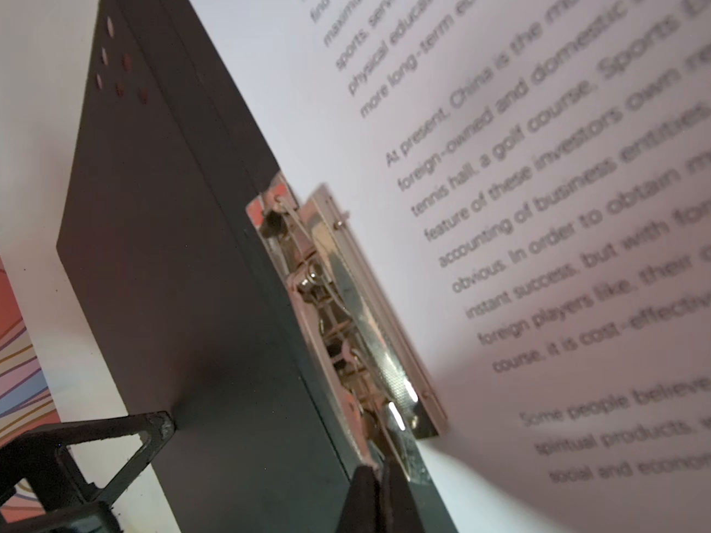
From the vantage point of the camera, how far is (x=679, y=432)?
6.5cm

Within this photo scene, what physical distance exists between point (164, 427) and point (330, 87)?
0.231m

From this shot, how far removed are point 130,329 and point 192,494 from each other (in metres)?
0.112

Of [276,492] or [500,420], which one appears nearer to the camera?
[500,420]

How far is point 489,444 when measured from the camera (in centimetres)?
9.2

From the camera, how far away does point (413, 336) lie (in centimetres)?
10.0

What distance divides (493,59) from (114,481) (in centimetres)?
29.3

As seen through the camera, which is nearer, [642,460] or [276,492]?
[642,460]

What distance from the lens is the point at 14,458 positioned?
0.223 m

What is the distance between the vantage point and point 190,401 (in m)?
0.211

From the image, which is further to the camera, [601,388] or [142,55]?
[142,55]

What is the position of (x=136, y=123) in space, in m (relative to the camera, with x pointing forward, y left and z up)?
(0.167, 0.095, 0.058)

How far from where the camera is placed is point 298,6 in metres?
0.098

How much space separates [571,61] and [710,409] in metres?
0.063

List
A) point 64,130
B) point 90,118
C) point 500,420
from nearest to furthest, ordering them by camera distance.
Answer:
point 500,420 → point 90,118 → point 64,130

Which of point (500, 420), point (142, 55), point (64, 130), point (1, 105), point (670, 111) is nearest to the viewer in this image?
point (670, 111)

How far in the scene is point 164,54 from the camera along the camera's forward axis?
0.464ft

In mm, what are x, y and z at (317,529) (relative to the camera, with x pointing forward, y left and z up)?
(158, 16, -108)

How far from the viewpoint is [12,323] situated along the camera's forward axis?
1.818ft

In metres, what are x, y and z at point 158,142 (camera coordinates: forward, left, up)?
(0.159, 0.082, 0.048)

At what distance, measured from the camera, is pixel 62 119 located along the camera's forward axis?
0.751ft

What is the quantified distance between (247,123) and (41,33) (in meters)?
0.187

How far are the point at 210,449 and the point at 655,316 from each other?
21.9cm
